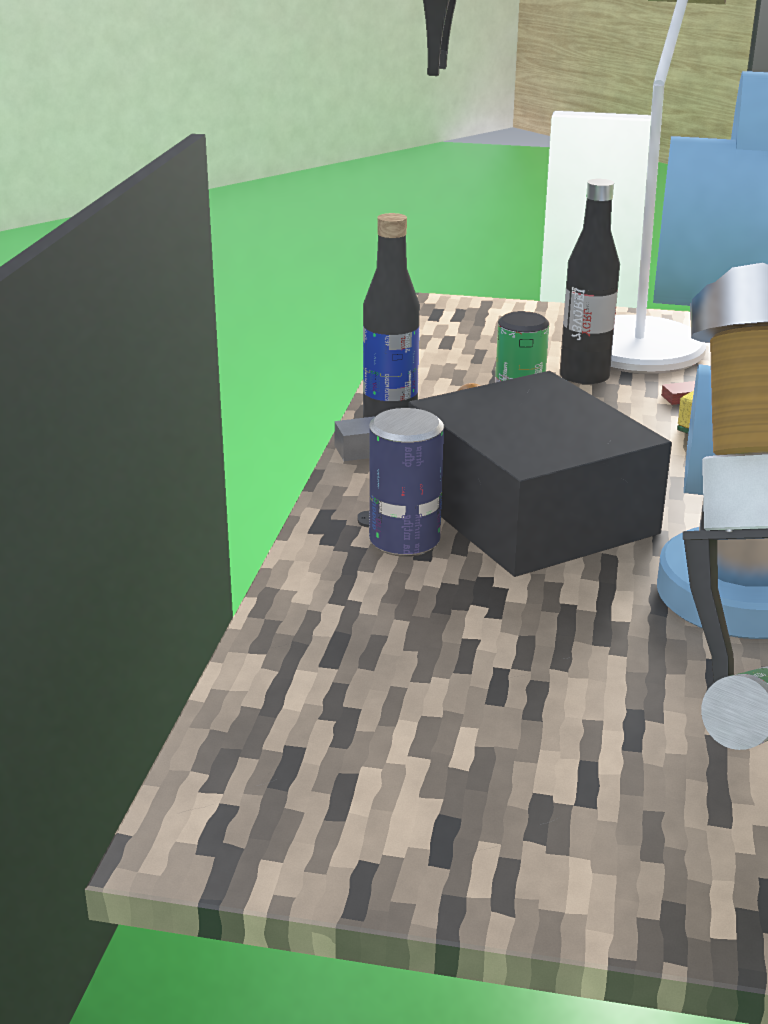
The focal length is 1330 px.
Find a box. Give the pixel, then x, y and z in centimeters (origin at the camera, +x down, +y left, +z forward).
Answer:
(546, 471), at (-3.5, -14.1, 114.9)

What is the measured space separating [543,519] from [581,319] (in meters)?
0.44

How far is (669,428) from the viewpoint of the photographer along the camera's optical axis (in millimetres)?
1458

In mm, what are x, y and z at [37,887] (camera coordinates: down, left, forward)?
(424, 391, 1498)

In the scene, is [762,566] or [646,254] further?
[646,254]

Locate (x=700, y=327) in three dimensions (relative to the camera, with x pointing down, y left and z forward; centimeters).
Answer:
(-11.8, -20.3, 85.1)

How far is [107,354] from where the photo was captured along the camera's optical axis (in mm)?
1547

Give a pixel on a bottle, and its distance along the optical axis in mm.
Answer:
(390, 324), 1378 mm

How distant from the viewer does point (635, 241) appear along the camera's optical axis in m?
3.13

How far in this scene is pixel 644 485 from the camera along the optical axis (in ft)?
3.97

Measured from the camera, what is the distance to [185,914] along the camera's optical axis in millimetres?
837

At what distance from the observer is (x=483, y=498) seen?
1194 millimetres

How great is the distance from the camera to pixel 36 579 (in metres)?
1.41

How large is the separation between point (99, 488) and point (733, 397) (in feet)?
2.99

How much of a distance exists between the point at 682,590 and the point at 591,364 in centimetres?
50.6

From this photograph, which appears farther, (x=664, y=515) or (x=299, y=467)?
(x=299, y=467)

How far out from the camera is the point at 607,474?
1.18m

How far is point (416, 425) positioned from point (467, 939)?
0.49m

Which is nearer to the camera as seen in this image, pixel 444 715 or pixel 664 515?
pixel 444 715
